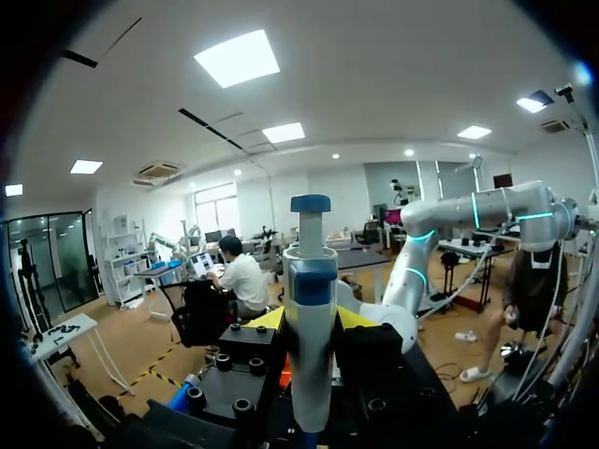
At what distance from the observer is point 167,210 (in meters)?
4.606

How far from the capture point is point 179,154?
270.0cm

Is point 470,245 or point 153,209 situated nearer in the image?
point 470,245

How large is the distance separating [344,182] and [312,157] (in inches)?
54.65

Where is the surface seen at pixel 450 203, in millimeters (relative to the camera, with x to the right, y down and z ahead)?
(404, -87, 458)

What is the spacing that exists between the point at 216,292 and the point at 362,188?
4744 mm

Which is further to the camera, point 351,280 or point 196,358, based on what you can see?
point 351,280

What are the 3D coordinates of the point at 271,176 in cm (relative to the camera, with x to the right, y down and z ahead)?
(-101.6, -158.5, 524.9)

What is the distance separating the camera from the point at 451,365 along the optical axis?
3.343 feet

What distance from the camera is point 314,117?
2478mm

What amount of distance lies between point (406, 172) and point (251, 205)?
4549mm

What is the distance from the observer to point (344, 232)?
3986 mm

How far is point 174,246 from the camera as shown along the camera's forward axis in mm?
2290

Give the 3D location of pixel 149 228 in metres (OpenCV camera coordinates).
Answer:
(-4.066, -0.133, 3.865)

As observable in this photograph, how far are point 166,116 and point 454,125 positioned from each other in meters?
4.372

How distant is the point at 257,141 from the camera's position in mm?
3081

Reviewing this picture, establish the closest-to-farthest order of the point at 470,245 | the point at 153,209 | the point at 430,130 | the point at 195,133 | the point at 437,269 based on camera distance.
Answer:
the point at 470,245, the point at 195,133, the point at 430,130, the point at 437,269, the point at 153,209

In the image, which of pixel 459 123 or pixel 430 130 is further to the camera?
pixel 430 130

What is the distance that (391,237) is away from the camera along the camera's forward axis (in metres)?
4.672

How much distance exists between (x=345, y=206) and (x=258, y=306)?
4004mm

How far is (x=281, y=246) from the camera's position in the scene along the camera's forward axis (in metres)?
4.203

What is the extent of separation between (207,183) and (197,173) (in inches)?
43.59

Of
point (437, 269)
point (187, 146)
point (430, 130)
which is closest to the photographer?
point (187, 146)
